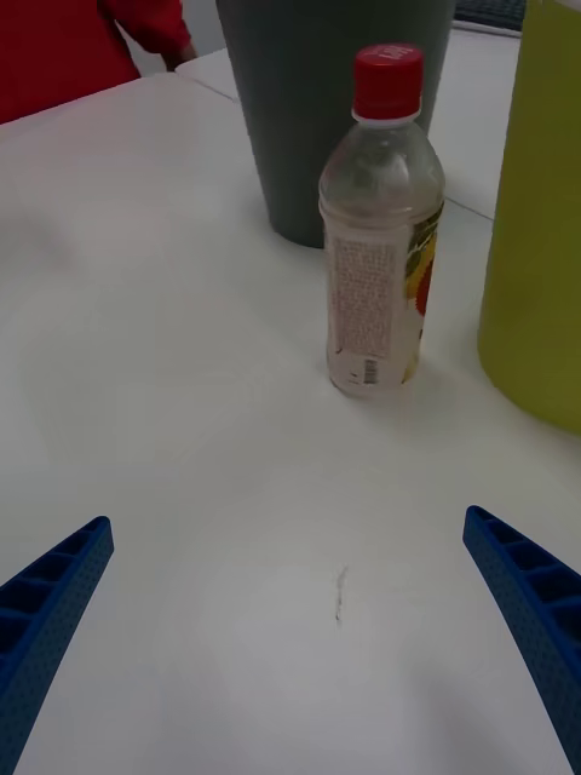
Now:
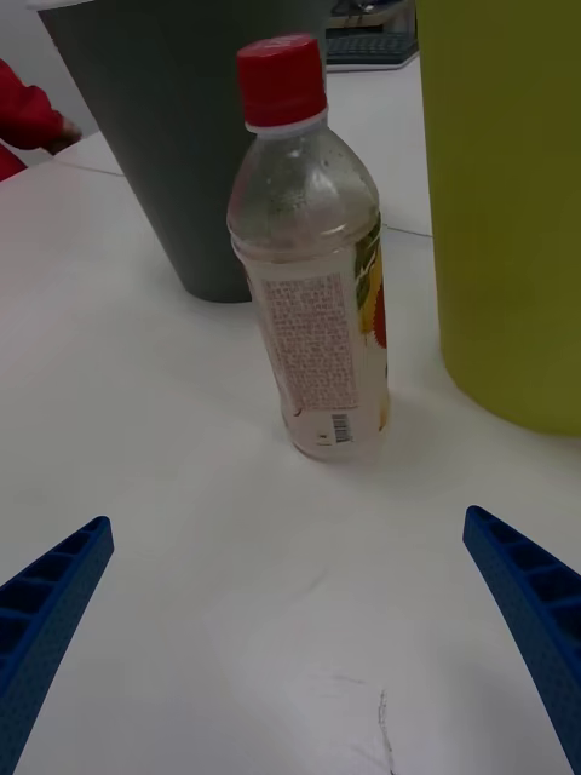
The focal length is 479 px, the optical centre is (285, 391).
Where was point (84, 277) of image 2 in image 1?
[184, 194]
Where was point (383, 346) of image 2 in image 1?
[421, 314]
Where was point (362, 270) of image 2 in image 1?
[416, 247]
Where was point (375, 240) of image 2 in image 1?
[433, 225]
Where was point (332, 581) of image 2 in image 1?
[330, 485]
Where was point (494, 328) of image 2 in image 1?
[518, 320]
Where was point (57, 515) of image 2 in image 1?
[131, 385]
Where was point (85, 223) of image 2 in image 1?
[194, 142]
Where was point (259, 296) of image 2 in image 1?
[330, 248]
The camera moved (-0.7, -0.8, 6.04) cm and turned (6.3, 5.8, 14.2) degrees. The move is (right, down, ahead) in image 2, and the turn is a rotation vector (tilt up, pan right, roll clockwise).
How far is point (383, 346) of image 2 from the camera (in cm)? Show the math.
Match in image 1: (421, 314)
Lens distortion: small
Without the rotation = (421, 314) rotated by (-6.3, -5.8, -14.2) degrees = (353, 344)
Disparity in x = 353 − 383 = -30 px
Pixels from centre = 353 − 285 = 68 px
Depth = (focal length × move right − pixels from centre × move ahead) ÷ disparity = (479 × (-0.7) − 68 × 6.04) ÷ (-30) = (-335.3 − 410.72) ÷ (-30) = -746.02 ÷ (-30) = 24.9 cm
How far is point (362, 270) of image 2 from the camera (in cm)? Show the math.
Match in image 1: (416, 247)
Lens distortion: small
Without the rotation = (416, 247) rotated by (-6.3, -5.8, -14.2) degrees = (332, 284)
Disparity in x = 332 − 362 = -30 px
Pixels from centre = 332 − 285 = 47 px
Depth = (focal length × move right − pixels from centre × move ahead) ÷ disparity = (479 × (-0.7) − 47 × 6.04) ÷ (-30) = (-335.3 − 283.88) ÷ (-30) = -619.18 ÷ (-30) = 20.6 cm
